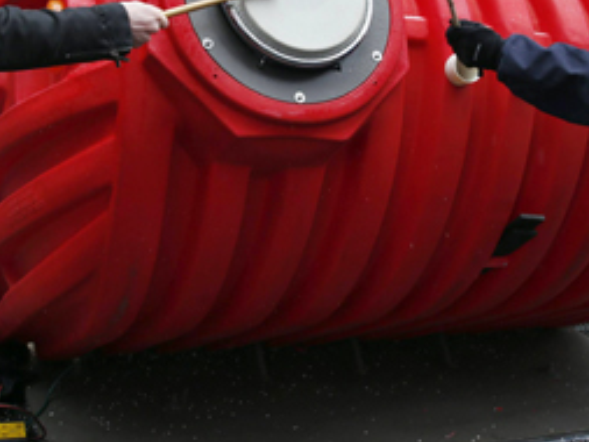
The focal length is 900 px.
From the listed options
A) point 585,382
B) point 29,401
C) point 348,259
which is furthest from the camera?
point 585,382

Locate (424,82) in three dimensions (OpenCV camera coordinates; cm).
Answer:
(37, -40, 256)

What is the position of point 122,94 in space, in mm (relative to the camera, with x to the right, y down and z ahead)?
(-428, -316, 2219)

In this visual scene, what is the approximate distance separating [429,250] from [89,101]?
1.11 m

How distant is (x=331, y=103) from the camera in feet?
7.53

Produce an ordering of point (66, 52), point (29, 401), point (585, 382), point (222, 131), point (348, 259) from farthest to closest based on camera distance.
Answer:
point (585, 382) > point (29, 401) > point (348, 259) > point (222, 131) > point (66, 52)

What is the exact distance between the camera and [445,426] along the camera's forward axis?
325 cm

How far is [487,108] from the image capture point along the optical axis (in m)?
2.66

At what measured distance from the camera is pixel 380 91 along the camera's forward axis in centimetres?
238

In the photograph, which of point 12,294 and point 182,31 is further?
point 12,294

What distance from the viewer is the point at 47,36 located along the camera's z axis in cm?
183

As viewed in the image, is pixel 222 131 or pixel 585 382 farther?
pixel 585 382

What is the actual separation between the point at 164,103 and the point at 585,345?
2618mm

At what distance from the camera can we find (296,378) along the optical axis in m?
3.43

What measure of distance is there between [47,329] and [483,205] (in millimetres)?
1378

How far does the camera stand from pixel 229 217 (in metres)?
2.42

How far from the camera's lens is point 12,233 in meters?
2.59

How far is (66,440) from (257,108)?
4.39 ft

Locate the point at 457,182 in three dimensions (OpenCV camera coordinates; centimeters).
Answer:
(48, -12, 267)

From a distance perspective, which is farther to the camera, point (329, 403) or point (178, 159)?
point (329, 403)

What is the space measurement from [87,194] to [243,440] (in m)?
1.08

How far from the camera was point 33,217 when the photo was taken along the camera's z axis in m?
2.51

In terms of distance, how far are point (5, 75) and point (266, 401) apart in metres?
1.44
